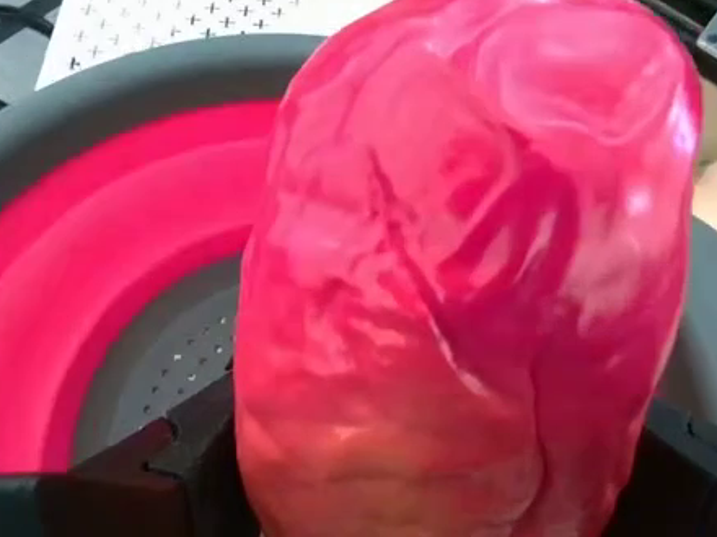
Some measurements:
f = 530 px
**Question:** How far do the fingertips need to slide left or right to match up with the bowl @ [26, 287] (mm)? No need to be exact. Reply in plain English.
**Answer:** The left/right gap between the gripper fingers and the bowl @ [26, 287] measures 99 mm left.

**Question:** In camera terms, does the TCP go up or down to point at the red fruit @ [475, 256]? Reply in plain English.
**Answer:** To face the red fruit @ [475, 256] head-on, the arm should shift in its camera frame up.

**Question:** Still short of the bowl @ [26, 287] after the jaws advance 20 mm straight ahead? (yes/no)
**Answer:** Yes

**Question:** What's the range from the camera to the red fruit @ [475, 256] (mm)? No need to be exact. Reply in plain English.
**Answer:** By my estimate, the red fruit @ [475, 256] is 61 mm from the camera.

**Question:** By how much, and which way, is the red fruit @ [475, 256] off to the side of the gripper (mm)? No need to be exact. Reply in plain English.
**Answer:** The TCP must translate sideways to align with the red fruit @ [475, 256], by 3 mm right.

